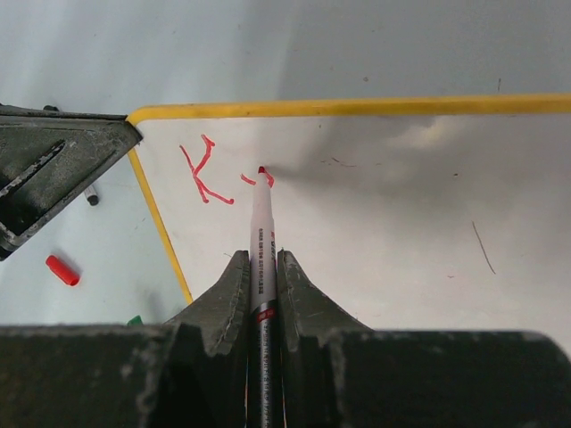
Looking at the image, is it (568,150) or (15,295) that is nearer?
(568,150)

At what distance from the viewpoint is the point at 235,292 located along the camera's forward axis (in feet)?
0.325

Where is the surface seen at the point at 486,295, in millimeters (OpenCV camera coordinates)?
(100, 41, 194)

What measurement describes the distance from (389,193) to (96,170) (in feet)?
0.476

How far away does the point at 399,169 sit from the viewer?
16.8cm

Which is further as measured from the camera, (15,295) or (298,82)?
(15,295)

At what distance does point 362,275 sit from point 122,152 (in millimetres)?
142

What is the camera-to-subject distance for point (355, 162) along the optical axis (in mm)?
172

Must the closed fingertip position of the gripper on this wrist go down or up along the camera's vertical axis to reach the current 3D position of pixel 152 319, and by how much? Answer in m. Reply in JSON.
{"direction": "down", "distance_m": 0.082}

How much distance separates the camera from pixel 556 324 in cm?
19.3

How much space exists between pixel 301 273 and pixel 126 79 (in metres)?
0.390

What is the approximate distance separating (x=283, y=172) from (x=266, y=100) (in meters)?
0.202

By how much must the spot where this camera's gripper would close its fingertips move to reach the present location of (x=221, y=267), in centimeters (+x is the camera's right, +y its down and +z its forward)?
(-3.2, 1.5, 8.8)

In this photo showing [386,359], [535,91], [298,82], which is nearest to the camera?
[386,359]

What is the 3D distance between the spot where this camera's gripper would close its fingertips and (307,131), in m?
0.060

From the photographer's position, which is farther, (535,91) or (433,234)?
(535,91)

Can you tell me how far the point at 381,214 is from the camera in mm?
183

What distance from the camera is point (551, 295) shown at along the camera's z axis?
7.26 inches

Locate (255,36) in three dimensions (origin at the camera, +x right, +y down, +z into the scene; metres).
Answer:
(-0.030, -0.178, 0.383)

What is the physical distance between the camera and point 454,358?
0.034m

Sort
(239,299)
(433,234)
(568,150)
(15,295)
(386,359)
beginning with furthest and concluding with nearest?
(15,295) > (433,234) > (568,150) > (239,299) > (386,359)

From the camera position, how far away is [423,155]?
0.161 m

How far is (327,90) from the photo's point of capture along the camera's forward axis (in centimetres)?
35.0

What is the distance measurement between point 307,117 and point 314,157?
19 millimetres

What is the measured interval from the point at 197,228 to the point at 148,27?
12.36 inches

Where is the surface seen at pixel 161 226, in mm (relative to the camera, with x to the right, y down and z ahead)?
(-77, 8, 232)

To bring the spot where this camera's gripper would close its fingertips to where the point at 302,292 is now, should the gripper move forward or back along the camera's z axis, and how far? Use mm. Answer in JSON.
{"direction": "back", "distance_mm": 51}
